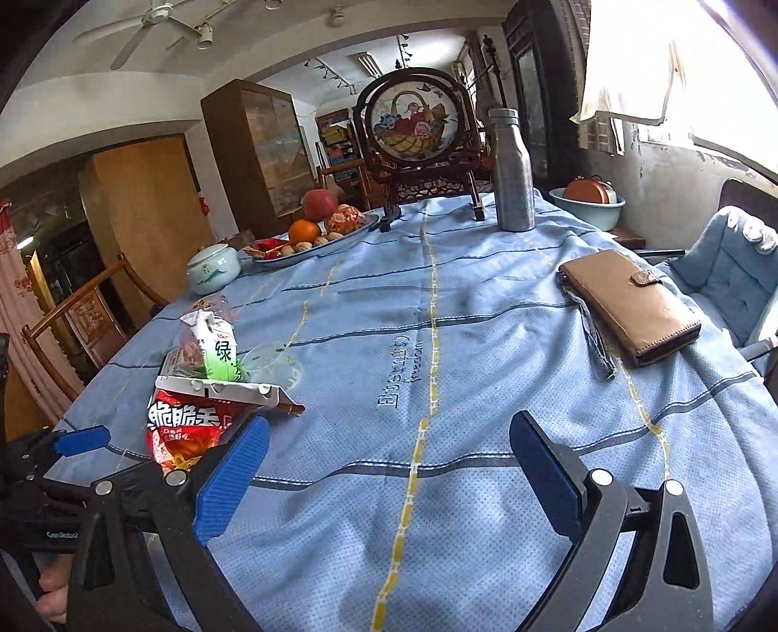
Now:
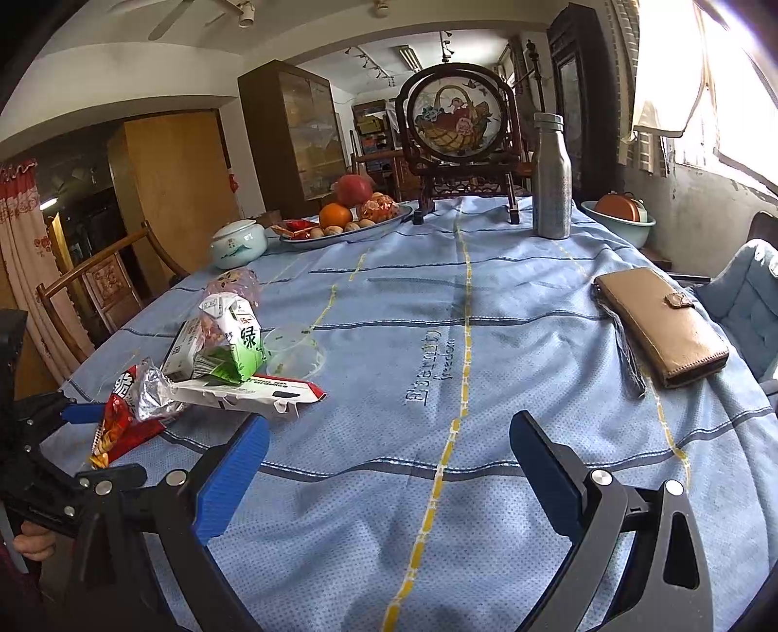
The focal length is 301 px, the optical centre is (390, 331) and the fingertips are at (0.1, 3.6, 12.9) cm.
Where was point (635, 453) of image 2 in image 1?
[608, 434]
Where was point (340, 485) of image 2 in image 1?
[321, 490]
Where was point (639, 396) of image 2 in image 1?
[608, 377]
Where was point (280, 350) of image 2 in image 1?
[258, 369]
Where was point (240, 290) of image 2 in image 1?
[217, 313]
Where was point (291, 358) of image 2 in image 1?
[270, 376]
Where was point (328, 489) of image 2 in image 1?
[311, 495]
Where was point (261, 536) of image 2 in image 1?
[254, 543]
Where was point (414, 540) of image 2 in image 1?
[394, 535]
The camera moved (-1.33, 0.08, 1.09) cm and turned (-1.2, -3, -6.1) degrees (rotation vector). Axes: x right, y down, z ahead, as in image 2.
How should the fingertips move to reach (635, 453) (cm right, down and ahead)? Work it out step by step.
In image 1: (608, 434)
Lens distortion: too large to triangulate
Depth by eye ≈ 12.0 cm
Right of the camera ≈ 14.2 cm
Down from the camera ≈ 7.1 cm
Offset = (right, down, depth) - fingertips = (14.2, 7.1, 12.0) - (0.1, 3.6, 12.9) = (14.1, 3.5, -0.9) cm
Between the fingers? no
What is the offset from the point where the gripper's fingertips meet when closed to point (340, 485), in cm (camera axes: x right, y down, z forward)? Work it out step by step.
In image 1: (321, 490)
Lens distortion: too large to triangulate
Depth by eye ≈ 13.8 cm
Right of the camera ≈ -2.6 cm
Down from the camera ≈ 7.9 cm
Offset = (right, down, depth) - fingertips = (-2.6, 7.9, 13.8) - (0.1, 3.6, 12.9) = (-2.7, 4.3, 0.9) cm
Between the fingers? no
